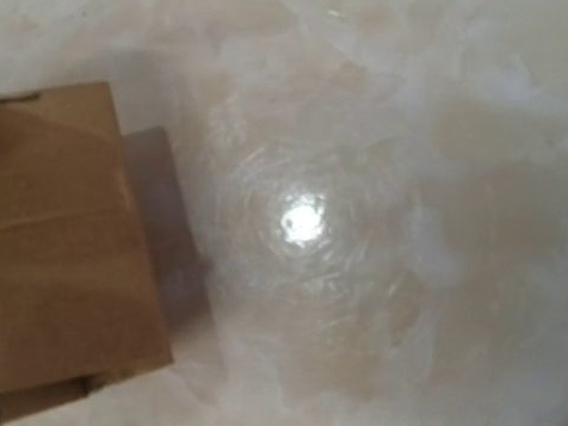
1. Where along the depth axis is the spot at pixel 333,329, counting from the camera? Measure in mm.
I'd estimate 183 mm.
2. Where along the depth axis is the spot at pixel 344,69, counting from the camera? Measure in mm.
I'd estimate 199 mm.
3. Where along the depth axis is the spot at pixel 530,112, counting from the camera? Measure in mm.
I'd estimate 182 mm.
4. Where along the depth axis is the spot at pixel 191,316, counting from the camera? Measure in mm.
I'd estimate 195 mm.
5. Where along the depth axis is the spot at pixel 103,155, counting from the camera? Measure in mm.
I'd estimate 174 mm.
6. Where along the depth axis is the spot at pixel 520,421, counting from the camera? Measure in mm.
I'd estimate 165 mm.
